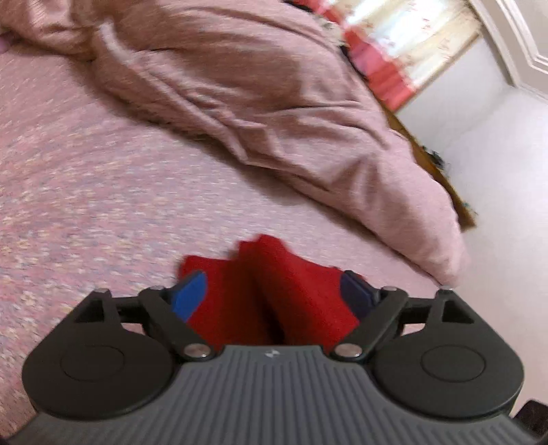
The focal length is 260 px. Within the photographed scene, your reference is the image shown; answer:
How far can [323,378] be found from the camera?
50 millimetres

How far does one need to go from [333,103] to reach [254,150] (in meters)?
0.160

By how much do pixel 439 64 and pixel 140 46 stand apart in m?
2.875

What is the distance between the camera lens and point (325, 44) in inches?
14.60

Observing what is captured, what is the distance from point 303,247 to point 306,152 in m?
0.148

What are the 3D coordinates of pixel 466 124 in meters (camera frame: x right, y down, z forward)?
(2.331, -1.109, 2.320)

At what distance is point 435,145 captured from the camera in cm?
256.1

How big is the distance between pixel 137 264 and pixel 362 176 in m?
0.393

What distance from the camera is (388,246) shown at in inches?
24.90

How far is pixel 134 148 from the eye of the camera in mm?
275

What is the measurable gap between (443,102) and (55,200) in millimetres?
3226

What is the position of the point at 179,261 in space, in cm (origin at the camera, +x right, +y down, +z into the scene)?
(-9.3, 4.4, 23.7)

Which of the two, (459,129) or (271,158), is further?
(459,129)

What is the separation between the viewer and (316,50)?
1.146ft

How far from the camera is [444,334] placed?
5.8 centimetres

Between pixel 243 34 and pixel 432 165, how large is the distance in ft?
7.763

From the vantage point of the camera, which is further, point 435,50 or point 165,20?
point 435,50

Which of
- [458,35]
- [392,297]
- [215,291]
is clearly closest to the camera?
[392,297]

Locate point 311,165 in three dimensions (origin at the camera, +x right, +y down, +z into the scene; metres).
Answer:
(0.057, -0.079, 0.390)

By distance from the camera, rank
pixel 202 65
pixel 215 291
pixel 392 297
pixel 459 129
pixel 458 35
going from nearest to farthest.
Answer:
pixel 392 297
pixel 215 291
pixel 202 65
pixel 458 35
pixel 459 129

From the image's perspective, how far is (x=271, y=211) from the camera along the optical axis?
388 millimetres

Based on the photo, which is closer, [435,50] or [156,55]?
[156,55]

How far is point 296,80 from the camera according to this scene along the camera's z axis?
347 mm
